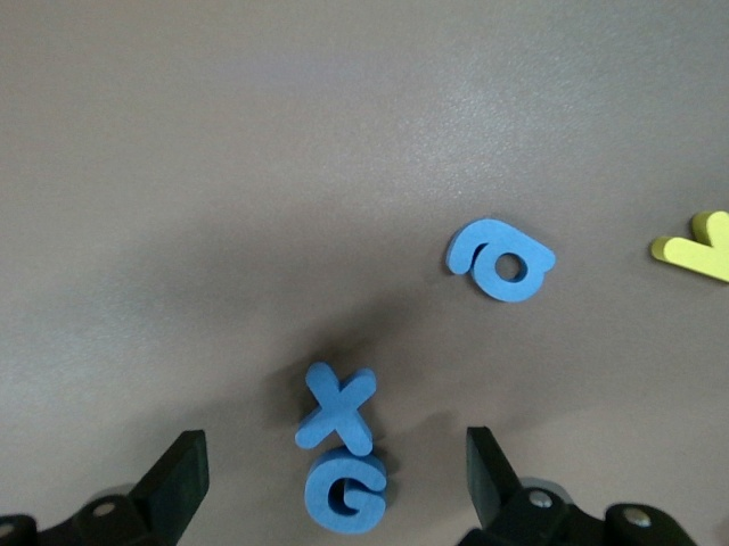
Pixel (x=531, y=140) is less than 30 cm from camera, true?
yes
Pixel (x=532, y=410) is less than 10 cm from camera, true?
no
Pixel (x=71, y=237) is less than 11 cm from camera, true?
no
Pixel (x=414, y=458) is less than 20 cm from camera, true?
yes
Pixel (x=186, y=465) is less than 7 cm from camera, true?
no
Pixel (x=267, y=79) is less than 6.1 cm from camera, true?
no
